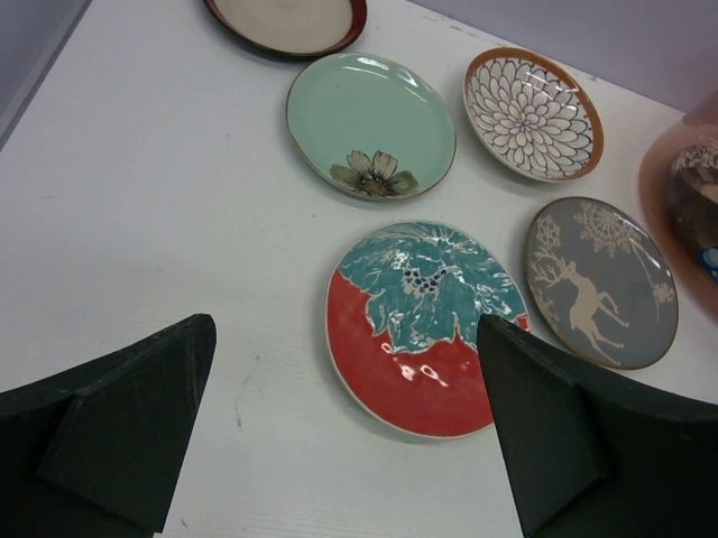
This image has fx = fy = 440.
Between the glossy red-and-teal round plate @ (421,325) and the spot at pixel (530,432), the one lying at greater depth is the glossy red-and-teal round plate @ (421,325).
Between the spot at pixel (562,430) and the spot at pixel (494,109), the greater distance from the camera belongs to the spot at pixel (494,109).
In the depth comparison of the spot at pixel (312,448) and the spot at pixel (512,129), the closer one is the spot at pixel (312,448).
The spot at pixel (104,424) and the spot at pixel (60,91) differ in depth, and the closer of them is the spot at pixel (104,424).
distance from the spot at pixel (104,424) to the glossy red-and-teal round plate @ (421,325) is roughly 0.355 m
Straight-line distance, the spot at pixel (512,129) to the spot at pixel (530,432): 0.527 m.
